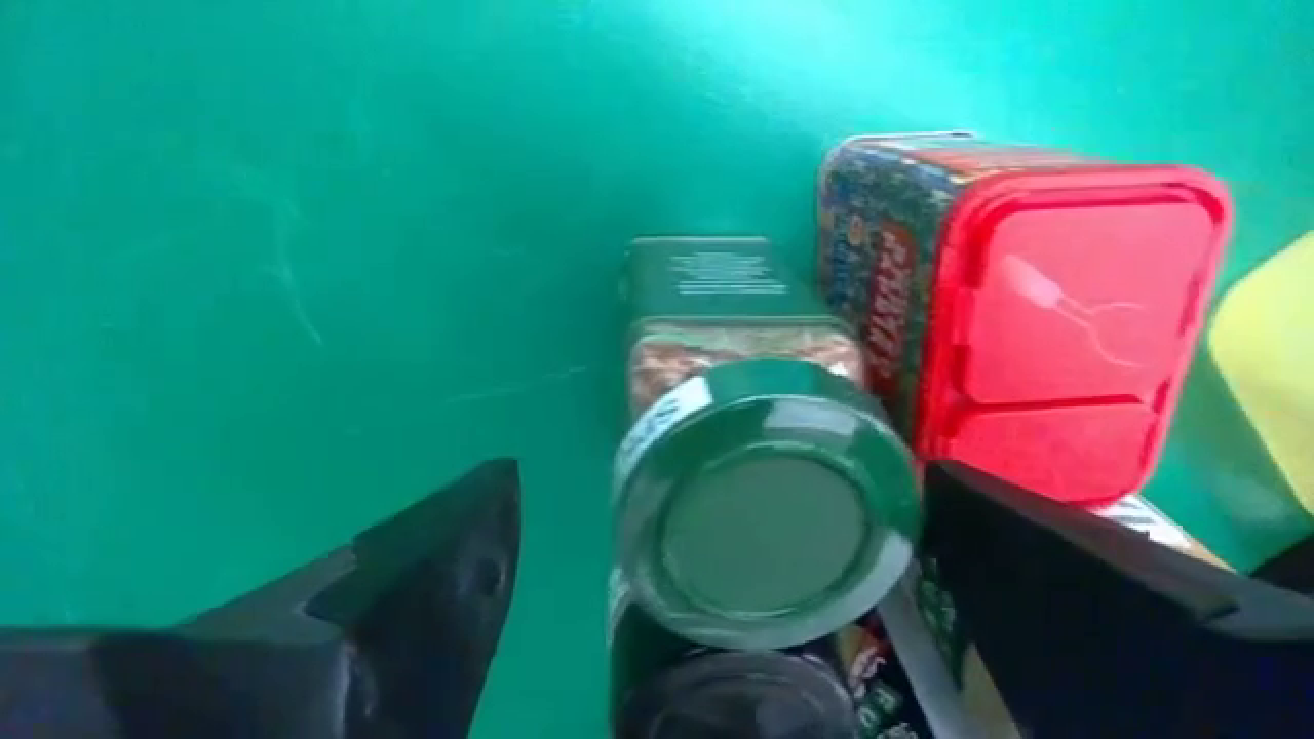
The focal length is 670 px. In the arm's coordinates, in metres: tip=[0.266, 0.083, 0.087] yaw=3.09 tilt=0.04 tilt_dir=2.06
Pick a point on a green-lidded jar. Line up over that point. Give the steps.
Green-lidded jar: at (764, 501)
Where the gripper would land: (728, 486)
Offset right in the image: about 0.003 m
Offset up in the image: about 0.006 m, after correcting for the viewing angle (in raw pixels, the point is below the landing spot)
Image right, in the arm's axes = (cos(yaw), sin(yaw)) = (cos(3.09), sin(3.09)) = (-0.999, 0.052)
Image up, in the arm's axes = (-sin(yaw), cos(yaw)) = (-0.052, -0.999)
Move = offset right * image right + offset up * image up = 0.003 * (-0.999, 0.052) + 0.006 * (-0.052, -0.999) = (-0.003, -0.006) m
Goal = tip + move = (0.266, 0.083) + (-0.003, -0.006) = (0.263, 0.077) m
Length of the move = sqrt((-0.003)^2 + (-0.006)^2) = 0.007 m
Lined up before moving (within 0.02 m)? 0.007 < 0.02, so yes
